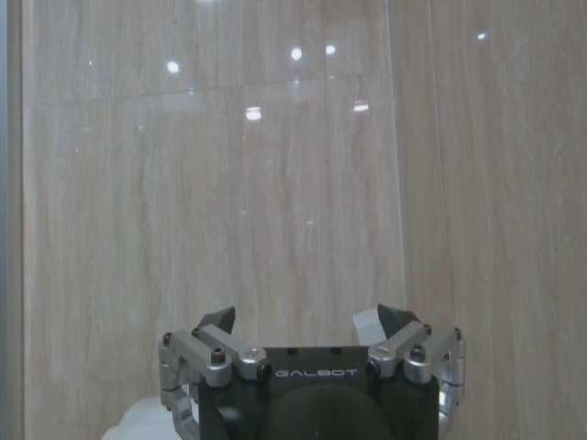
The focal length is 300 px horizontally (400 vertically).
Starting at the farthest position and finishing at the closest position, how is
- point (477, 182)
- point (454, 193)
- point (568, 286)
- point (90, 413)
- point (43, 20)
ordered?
1. point (43, 20)
2. point (90, 413)
3. point (454, 193)
4. point (477, 182)
5. point (568, 286)

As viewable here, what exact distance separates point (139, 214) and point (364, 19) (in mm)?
753

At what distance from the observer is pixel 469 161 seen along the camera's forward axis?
46.5cm

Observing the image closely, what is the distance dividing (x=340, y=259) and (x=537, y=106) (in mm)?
507

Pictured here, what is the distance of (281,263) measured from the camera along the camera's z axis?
78.1 cm

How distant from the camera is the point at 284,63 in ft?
2.719

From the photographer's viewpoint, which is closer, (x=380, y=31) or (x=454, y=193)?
(x=454, y=193)

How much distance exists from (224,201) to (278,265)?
0.198 meters

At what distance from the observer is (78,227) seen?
0.815 metres

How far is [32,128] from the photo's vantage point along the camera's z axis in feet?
2.780

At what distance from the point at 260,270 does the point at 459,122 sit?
20.45 inches

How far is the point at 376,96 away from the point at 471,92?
0.397 meters

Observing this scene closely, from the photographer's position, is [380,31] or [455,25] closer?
[455,25]

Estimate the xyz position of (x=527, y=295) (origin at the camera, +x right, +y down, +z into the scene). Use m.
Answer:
(0.281, 0.069, 0.353)

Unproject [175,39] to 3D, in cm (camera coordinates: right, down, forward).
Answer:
(-34.9, -39.0, 83.7)

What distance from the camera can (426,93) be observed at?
1.982 ft

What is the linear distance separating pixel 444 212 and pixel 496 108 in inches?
7.21

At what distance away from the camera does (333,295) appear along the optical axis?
30.37 inches

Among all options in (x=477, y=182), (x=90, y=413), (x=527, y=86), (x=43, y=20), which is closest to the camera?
(x=527, y=86)

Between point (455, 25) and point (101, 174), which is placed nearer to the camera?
point (455, 25)

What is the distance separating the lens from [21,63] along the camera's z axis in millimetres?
822

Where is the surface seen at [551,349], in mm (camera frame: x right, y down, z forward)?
(283, 108, 321)

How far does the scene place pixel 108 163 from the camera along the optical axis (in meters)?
0.831
